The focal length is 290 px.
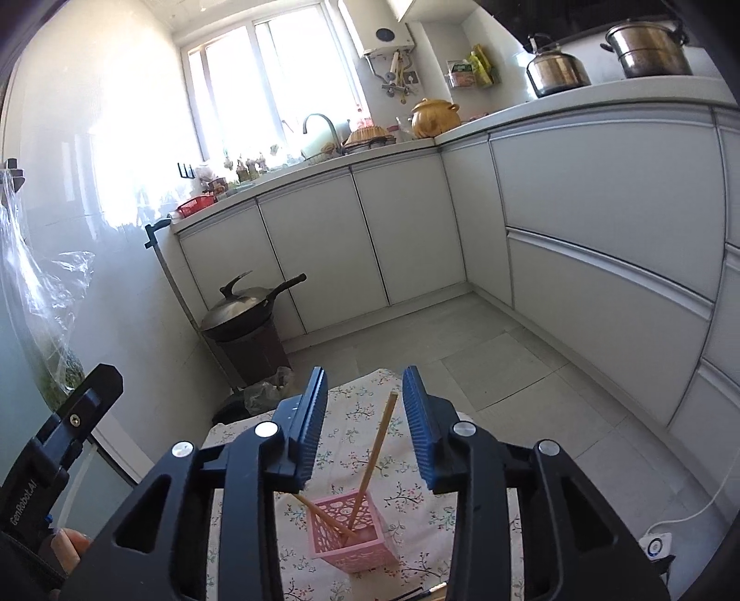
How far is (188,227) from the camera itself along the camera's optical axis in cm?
103.1

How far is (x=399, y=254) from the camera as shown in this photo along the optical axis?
1.25 metres

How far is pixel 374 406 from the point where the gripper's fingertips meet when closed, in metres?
0.42

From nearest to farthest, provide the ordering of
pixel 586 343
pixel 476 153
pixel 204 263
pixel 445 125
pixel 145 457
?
pixel 145 457
pixel 586 343
pixel 476 153
pixel 445 125
pixel 204 263

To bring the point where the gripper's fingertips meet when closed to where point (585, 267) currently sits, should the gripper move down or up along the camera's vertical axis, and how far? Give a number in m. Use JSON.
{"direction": "up", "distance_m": 0.133}

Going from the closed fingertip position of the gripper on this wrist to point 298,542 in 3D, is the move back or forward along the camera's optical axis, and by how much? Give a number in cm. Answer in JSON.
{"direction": "forward", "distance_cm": 16.6}

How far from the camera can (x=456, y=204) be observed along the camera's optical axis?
3.833 feet

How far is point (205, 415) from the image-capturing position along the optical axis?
877 millimetres

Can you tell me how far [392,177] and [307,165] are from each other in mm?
626

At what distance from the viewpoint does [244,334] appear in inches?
37.58

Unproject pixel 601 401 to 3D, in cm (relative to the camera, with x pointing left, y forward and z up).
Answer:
(-67.5, 57.4, -27.5)

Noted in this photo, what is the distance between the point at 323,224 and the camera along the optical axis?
3.741 ft

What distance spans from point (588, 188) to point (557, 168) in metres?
0.11

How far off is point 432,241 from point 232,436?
1096mm

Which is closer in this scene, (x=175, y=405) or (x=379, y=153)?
(x=175, y=405)

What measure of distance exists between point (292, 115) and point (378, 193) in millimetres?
966

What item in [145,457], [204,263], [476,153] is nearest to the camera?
[145,457]

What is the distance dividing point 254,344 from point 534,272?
0.99 m

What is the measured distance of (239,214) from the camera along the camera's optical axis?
1.06m

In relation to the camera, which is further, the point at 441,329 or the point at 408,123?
the point at 408,123

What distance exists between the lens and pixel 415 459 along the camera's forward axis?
0.40 metres

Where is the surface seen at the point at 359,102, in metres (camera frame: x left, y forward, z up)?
(0.042, 1.457, 1.272)

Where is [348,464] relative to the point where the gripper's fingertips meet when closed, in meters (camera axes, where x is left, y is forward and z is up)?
(0.030, 0.282, -0.221)

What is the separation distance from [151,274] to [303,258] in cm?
63.1

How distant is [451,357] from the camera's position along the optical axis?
101.4 cm

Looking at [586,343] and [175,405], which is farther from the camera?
[175,405]

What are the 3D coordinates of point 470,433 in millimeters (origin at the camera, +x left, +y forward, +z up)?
(-30, 73, -37)
